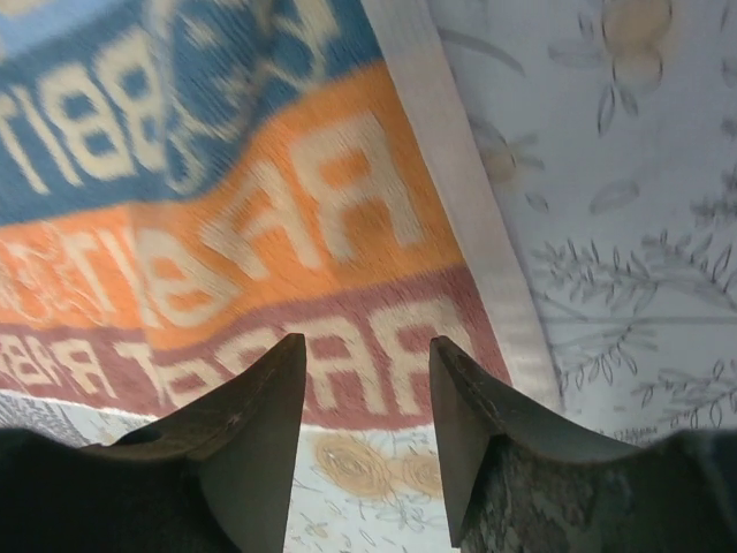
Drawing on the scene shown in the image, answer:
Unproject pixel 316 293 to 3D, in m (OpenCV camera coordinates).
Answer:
(-0.019, 0.006, 0.185)

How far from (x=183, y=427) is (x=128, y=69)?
0.143 m

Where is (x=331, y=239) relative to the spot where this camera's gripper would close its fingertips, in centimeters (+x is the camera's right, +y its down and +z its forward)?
(-1.2, -3.2, 1.9)

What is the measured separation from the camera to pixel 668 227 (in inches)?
4.74

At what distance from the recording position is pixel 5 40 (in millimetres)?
190

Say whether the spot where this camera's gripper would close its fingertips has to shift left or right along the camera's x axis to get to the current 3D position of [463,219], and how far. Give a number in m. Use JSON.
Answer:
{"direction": "right", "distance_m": 0.028}

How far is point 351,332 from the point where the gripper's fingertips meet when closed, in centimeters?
3.8

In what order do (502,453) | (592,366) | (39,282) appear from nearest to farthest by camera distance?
1. (502,453)
2. (592,366)
3. (39,282)

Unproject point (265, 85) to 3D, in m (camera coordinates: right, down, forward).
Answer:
(-0.031, -0.057, 0.150)

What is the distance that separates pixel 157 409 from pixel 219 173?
0.180 meters

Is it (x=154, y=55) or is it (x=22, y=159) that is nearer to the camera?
(x=154, y=55)

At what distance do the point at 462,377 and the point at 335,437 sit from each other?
139 mm

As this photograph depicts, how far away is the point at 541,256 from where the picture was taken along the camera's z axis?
139mm

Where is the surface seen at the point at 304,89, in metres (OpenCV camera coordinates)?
(-0.019, -0.054, 0.145)

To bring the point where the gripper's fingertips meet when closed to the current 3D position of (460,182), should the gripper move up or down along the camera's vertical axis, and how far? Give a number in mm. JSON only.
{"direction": "up", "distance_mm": 45}

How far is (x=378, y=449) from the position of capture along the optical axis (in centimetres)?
21.8

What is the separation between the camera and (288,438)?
0.115 meters

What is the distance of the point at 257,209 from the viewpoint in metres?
0.177

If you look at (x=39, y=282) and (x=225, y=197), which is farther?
(x=39, y=282)

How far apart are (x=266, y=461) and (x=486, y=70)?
0.330 feet

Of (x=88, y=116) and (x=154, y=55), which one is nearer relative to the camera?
(x=154, y=55)

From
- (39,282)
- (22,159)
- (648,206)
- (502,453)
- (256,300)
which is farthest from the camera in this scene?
(39,282)

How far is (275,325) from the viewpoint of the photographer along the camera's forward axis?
20.4 cm

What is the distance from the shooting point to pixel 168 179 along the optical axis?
0.611ft

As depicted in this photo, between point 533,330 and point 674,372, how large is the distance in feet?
0.129

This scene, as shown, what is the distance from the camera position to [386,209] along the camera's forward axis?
15.3 centimetres

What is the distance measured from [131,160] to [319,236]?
0.275 ft
